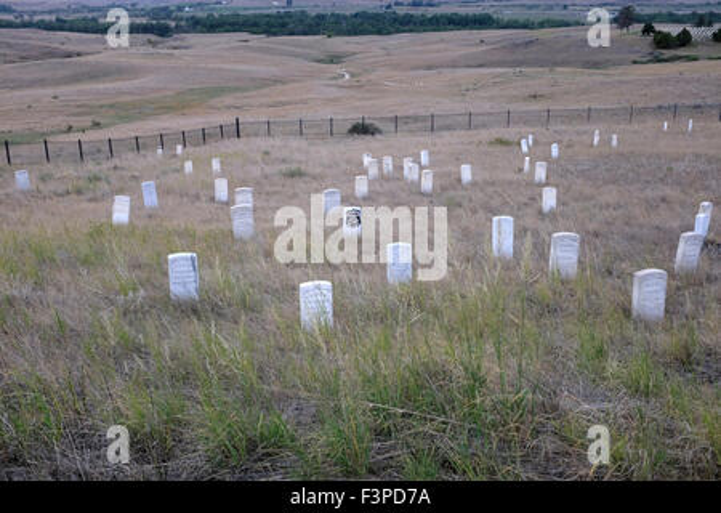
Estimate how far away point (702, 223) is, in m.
9.062
